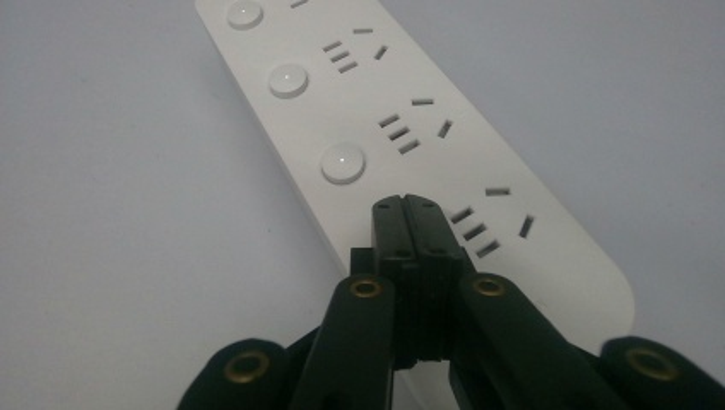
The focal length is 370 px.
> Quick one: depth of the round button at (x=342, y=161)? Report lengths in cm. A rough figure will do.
13 cm
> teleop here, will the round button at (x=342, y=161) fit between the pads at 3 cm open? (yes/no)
yes
